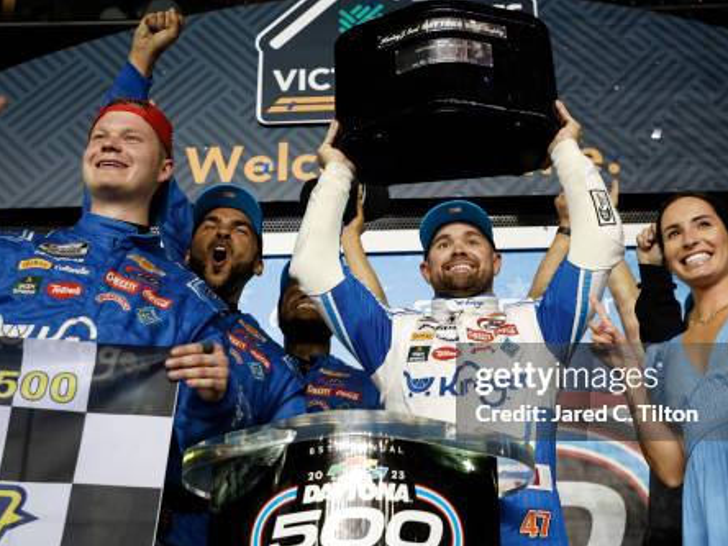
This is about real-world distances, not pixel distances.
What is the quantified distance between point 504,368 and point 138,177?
1046 millimetres

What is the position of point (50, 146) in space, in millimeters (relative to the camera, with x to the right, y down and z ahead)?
(-1446, -581, 4121)

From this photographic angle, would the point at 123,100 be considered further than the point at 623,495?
No

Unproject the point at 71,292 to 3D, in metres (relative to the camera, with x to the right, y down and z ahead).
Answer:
(-0.65, 0.04, 1.97)

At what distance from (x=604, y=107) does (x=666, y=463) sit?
2.36 m

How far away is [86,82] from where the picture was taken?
423 centimetres

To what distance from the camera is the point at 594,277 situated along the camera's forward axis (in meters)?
2.33

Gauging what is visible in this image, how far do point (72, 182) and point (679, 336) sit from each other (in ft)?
9.03

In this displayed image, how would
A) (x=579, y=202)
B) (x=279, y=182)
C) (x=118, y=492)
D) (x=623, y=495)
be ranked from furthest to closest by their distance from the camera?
(x=279, y=182), (x=623, y=495), (x=579, y=202), (x=118, y=492)

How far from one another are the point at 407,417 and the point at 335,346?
2.43 meters

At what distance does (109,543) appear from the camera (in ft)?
4.87

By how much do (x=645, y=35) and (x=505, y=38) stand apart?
206 centimetres

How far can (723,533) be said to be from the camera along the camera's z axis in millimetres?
1891

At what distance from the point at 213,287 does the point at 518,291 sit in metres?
1.44

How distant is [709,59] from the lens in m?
4.06

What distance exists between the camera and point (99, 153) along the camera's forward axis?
2.29m

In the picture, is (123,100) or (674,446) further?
(123,100)

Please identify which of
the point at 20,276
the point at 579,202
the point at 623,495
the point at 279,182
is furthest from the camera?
the point at 279,182

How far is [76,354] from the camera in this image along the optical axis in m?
1.64

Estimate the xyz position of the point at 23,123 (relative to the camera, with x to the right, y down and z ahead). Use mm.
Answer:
(-1589, -697, 4181)

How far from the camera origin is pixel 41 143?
413cm

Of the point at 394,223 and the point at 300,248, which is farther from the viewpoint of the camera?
the point at 394,223

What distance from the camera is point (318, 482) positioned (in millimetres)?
1245
